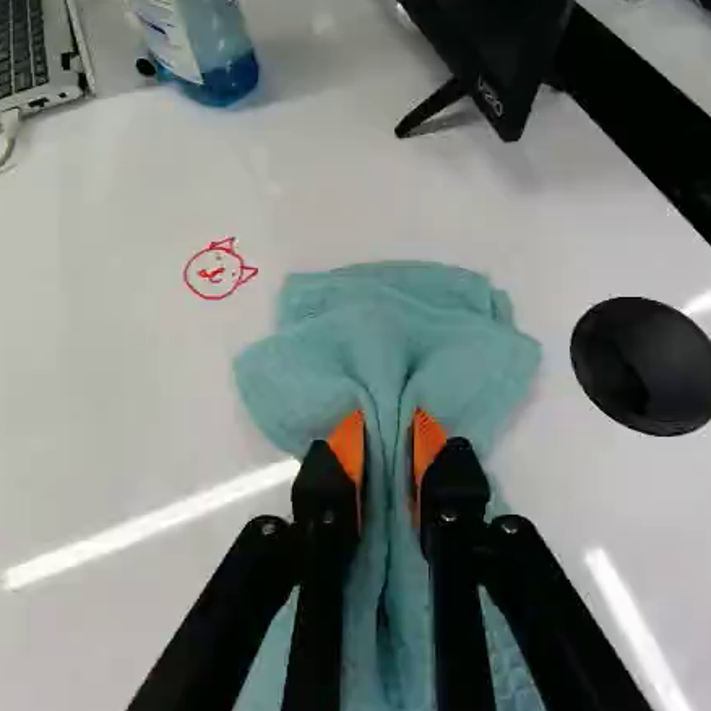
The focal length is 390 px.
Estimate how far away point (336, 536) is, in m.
0.121
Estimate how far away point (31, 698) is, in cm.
17.3
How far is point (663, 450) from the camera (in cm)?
21.5
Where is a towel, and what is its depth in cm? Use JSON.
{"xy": [393, 333], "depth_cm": 22.1}
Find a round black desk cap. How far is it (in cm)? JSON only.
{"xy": [646, 366], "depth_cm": 23.2}
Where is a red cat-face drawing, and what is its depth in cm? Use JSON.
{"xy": [219, 270], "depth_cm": 26.4}
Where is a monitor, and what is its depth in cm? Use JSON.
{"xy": [491, 30], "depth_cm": 22.5}
